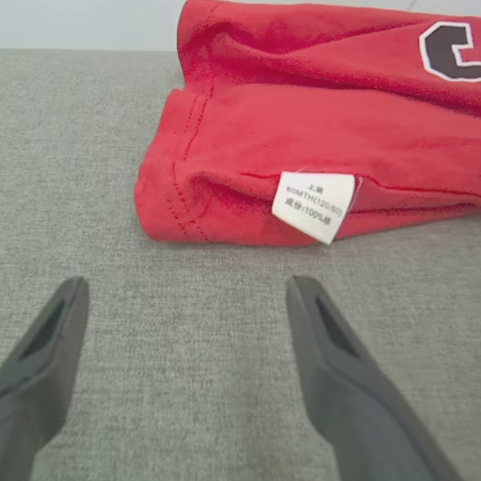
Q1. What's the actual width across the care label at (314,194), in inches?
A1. Somewhere near 1.0 in.

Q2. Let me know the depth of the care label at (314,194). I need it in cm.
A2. The camera is 17.1 cm from the care label at (314,194).

